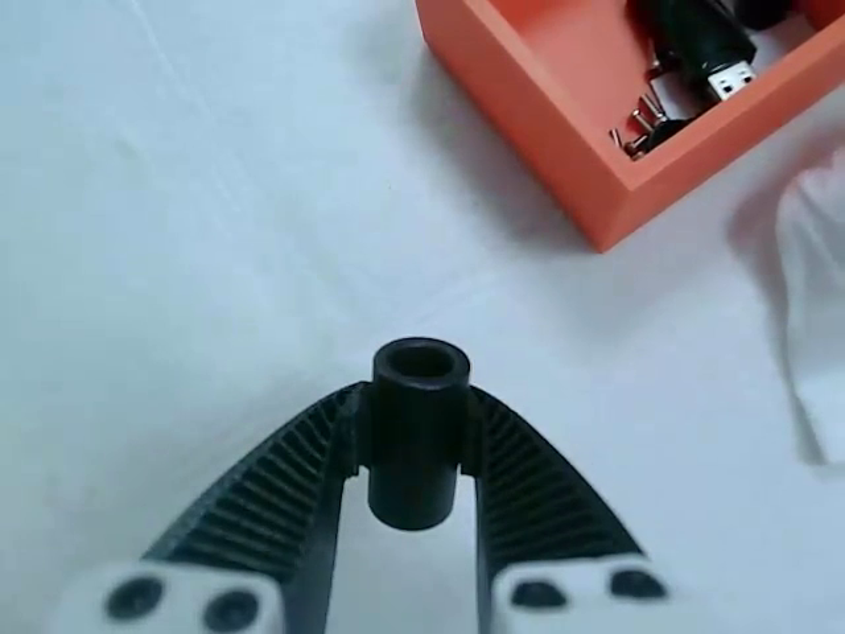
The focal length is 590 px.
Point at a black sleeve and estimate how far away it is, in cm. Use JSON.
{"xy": [419, 396], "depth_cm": 11.8}
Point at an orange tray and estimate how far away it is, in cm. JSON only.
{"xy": [523, 120], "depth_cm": 17.8}
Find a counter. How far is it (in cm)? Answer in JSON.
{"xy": [200, 197], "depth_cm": 21.6}
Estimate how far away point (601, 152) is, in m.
0.147
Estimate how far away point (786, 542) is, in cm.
16.6
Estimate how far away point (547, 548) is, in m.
0.086
